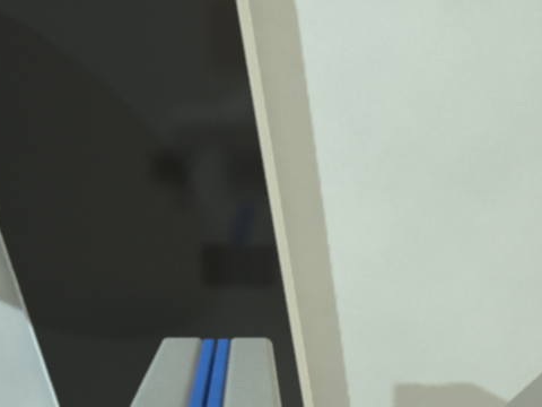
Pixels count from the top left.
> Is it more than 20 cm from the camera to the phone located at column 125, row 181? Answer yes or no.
no
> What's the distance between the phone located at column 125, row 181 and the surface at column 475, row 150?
8.1 cm
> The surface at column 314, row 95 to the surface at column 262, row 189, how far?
2.5 cm
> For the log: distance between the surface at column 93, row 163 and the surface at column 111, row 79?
1.9 cm
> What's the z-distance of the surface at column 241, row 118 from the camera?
11.0 cm
